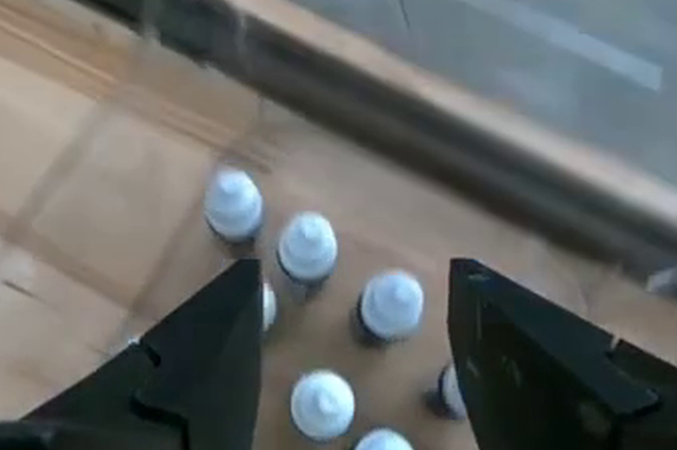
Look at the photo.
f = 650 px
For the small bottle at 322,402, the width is 0.017 m.
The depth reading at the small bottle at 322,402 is 0.179 m.
